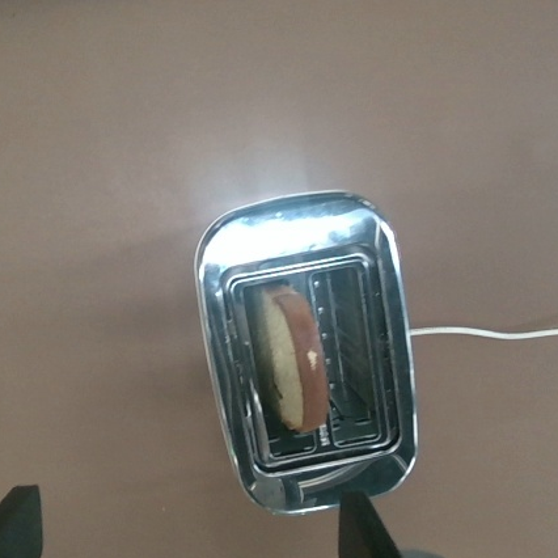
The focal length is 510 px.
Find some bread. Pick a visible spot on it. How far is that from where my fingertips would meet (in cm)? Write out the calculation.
Where the fingertips would meet: pixel (196, 500), depth ~ 16.4 cm
Bread: pixel (288, 347), depth ~ 35.2 cm
Forward = object depth - fingertip depth = 35.2 - 16.4 = 18.8 cm
Right of the fingertips ~ 5.2 cm
Down from the fingertips ~ -3.8 cm
Distance = sqrt(forward**2 + right**2 + down**2) = sqrt(18.8**2 + 5.2**2 + (-3.8)**2) = 19.9 cm
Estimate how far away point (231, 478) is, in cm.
59.5
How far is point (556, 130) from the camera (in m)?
0.55
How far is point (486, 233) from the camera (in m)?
0.56
